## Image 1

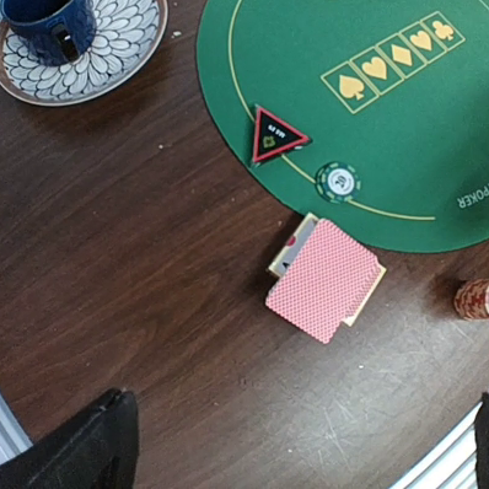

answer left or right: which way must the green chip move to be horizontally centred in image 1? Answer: Left.
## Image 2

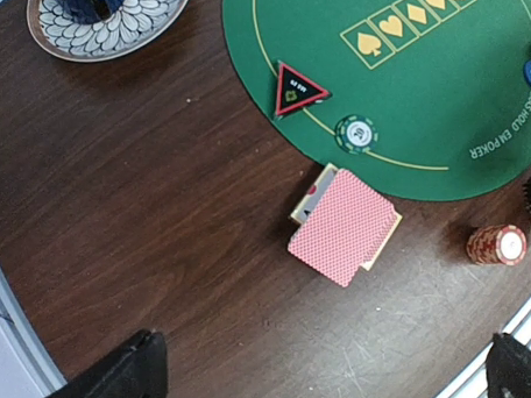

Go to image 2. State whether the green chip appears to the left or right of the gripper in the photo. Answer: Right.
